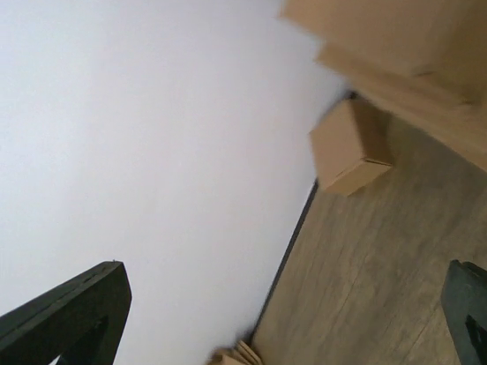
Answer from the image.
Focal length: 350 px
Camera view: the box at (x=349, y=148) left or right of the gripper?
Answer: I'm going with right.
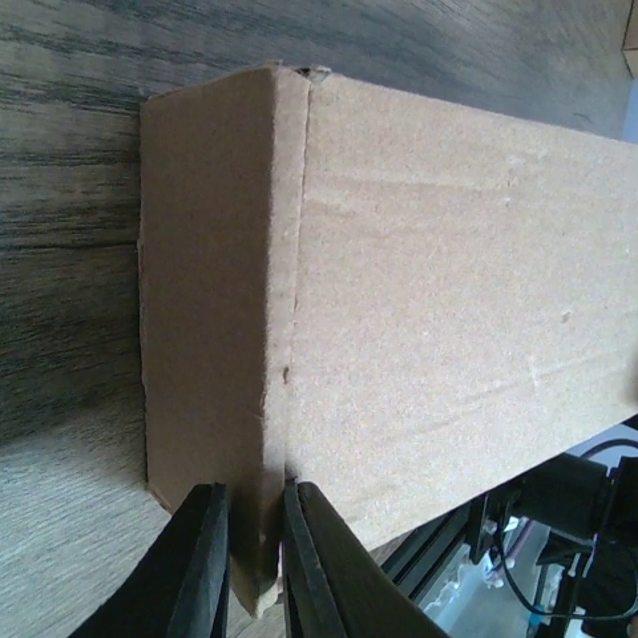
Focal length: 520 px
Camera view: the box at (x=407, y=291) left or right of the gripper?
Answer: I'm going with right.
